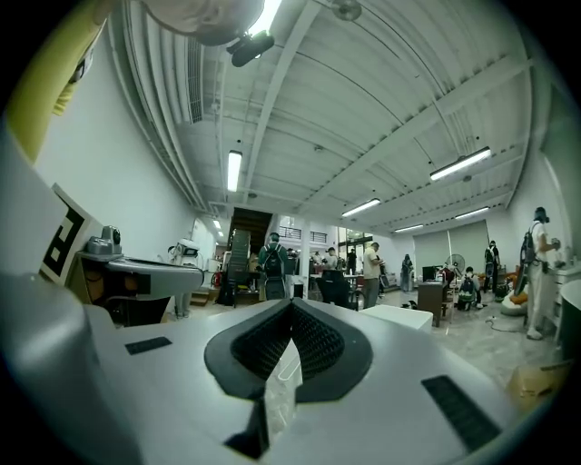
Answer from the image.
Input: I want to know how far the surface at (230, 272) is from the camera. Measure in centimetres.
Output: about 337.9 cm
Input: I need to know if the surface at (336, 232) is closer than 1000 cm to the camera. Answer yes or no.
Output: yes
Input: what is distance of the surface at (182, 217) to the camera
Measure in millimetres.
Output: about 3099 mm
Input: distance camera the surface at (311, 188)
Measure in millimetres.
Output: about 3151 mm
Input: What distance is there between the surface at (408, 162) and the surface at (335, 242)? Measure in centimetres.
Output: about 384.9 cm
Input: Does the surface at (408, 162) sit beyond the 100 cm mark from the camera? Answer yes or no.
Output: yes
